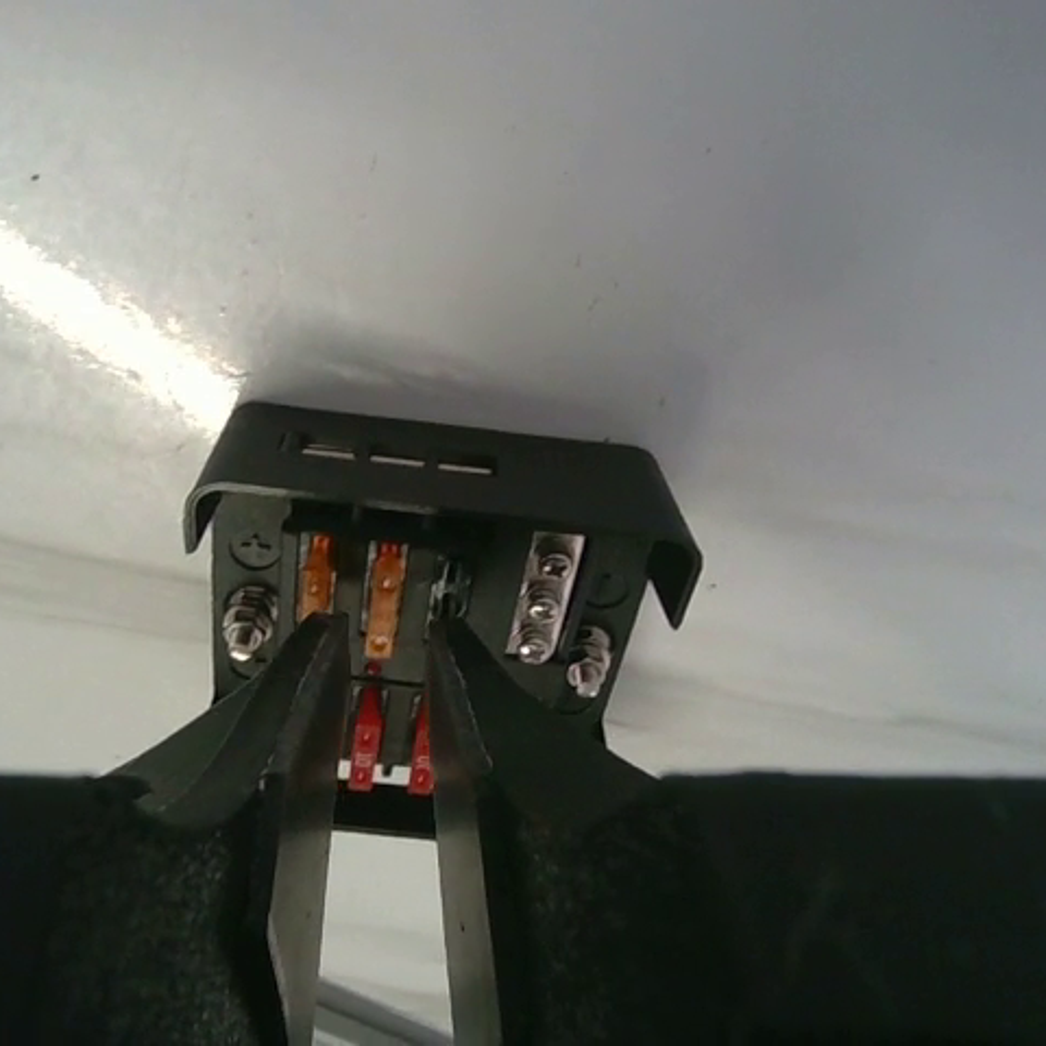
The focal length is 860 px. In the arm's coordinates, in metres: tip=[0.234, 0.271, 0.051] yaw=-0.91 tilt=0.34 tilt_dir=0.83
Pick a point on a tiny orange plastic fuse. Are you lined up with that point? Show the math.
Tiny orange plastic fuse: pixel (386, 572)
Going straight down, the gripper lands at: (373, 599)
Offset right in the picture ≈ 0.003 m
Offset up in the picture ≈ 0.007 m
Picture right, in the arm's axes = (cos(yaw), sin(yaw)) = (cos(-0.91), sin(-0.91)) = (0.614, -0.790)
Picture up, in the arm's axes = (-sin(yaw), cos(yaw)) = (0.790, 0.614)
Move = offset right · picture right + offset up · picture up = 0.003 · (0.614, -0.790) + 0.007 · (0.790, 0.614) = (0.007, 0.002) m
Goal = tip + move = (0.234, 0.271) + (0.007, 0.002) = (0.241, 0.273) m
Distance to move = √(0.007² + 0.002²) = 0.007 m
Lined up (within 0.02 m)? 0.007 < 0.02, so yes
